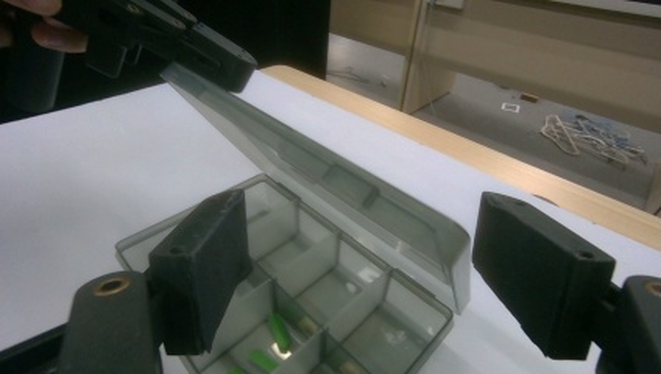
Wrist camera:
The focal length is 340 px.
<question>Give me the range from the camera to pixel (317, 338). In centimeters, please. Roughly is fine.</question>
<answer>The estimated depth of pixel (317, 338) from the camera is 19 cm.</answer>
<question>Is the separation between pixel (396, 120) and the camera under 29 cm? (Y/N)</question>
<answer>N.</answer>
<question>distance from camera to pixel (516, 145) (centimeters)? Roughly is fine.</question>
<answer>Judging by eye, pixel (516, 145) is 162 cm from the camera.</answer>
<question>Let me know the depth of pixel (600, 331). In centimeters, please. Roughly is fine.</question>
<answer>Along the camera's viewing axis, pixel (600, 331) is 7 cm out.</answer>
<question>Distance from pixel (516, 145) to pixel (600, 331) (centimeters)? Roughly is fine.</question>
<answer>Measured in 3D, the distance from pixel (600, 331) to pixel (516, 145) is 178 cm.</answer>
